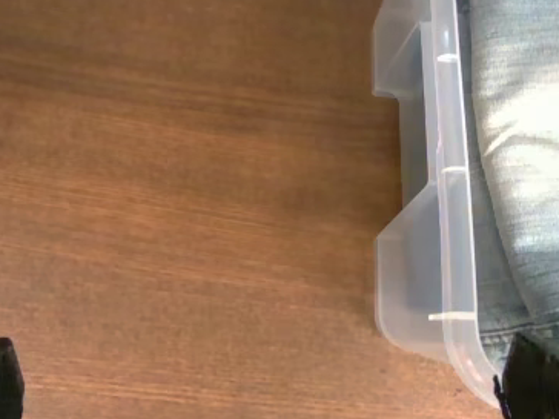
Is the camera closer to pixel column 291, row 168 than to pixel column 544, row 387? Write 1 for yes and 0 for no.
Answer: 0
Is pixel column 450, row 164 more distant from the camera than 10 inches? Write 1 for yes and 0 for no.
Answer: 0
Which is at a greater distance from the camera, pixel column 541, row 39 or pixel column 17, row 109?
Answer: pixel column 17, row 109
Work out how far pixel column 541, row 39 is from pixel column 450, row 164. Measure in inches.
Answer: 3.7
Give me the depth of pixel column 403, row 141. Measure in inches.
Answer: 13.5
